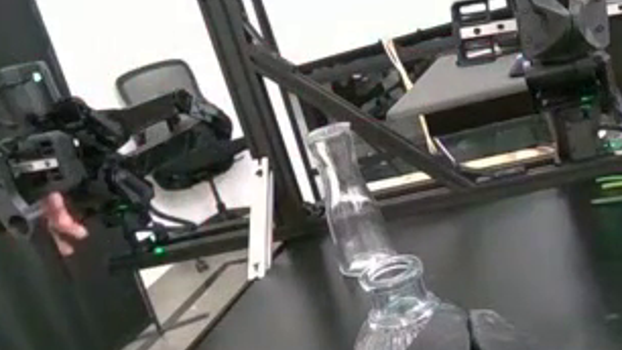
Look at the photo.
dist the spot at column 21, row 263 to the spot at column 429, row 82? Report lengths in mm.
The 3D distance between the spot at column 21, row 263 and the spot at column 429, row 82 comes to 1879 millimeters.
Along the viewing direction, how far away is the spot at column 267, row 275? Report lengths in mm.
The range from the camera to the spot at column 267, row 275 is 741 millimeters.
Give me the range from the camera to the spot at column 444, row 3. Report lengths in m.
The distance between the lens and the spot at column 444, row 3 is 3.273 meters.
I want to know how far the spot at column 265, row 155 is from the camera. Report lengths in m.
The z-distance from the camera to the spot at column 265, row 155 is 0.824 meters.
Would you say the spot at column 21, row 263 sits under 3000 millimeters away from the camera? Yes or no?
Yes.
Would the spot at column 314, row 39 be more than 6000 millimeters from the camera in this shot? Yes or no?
No.
